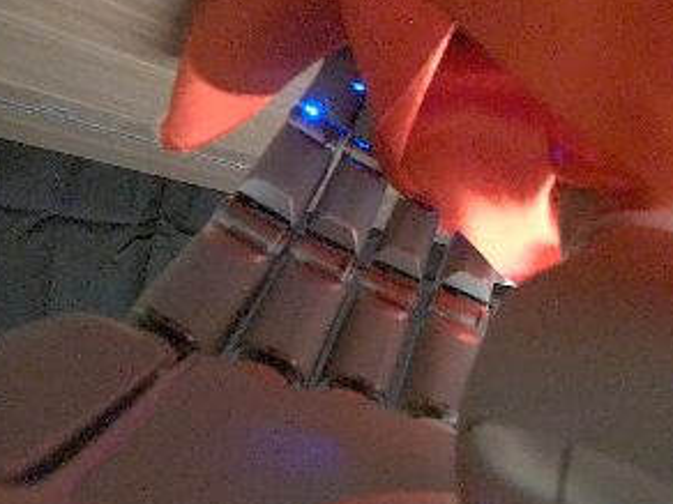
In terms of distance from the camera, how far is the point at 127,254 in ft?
2.479

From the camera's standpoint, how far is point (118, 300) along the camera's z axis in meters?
0.761

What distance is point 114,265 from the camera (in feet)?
2.467

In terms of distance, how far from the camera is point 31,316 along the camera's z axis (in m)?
0.722

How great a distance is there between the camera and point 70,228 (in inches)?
28.41

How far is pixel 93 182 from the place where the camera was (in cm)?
72.2

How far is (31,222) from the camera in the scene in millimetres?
703

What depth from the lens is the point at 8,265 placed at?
701mm
